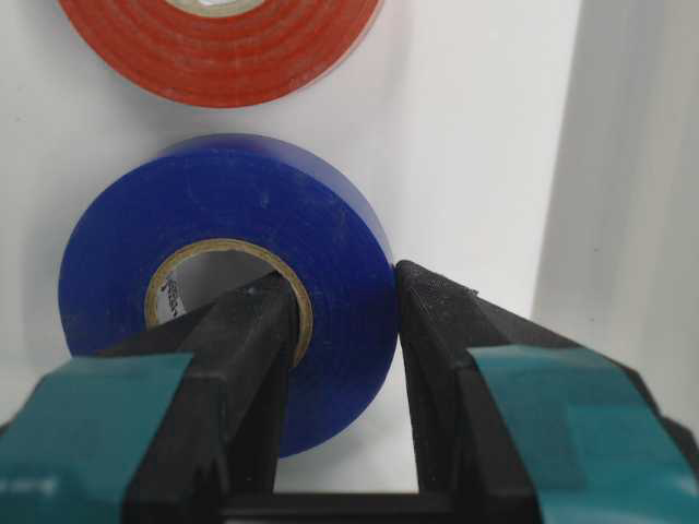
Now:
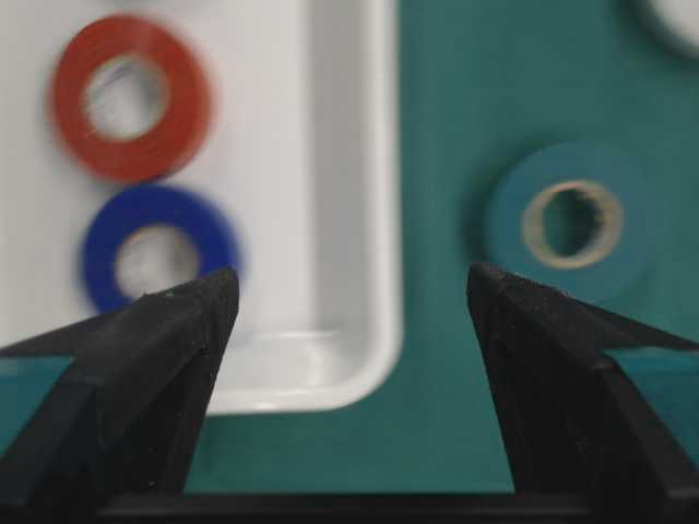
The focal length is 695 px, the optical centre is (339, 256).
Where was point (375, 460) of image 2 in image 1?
out of view
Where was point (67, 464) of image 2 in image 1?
on the gripper
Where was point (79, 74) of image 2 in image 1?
out of view
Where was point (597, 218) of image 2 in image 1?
out of view
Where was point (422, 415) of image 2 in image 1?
out of view
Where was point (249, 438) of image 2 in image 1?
out of view
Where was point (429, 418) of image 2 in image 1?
out of view
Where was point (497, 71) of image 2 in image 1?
out of view
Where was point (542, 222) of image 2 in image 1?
out of view
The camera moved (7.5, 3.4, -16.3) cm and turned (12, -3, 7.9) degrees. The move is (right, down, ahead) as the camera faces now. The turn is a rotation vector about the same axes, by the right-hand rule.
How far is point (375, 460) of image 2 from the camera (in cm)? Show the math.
Match in image 1: out of view, so can't triangulate
Estimated depth ≈ 33.5 cm
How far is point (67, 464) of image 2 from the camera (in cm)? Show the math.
Match in image 1: it moves with the camera, so can't triangulate
Estimated depth ≈ 8.7 cm
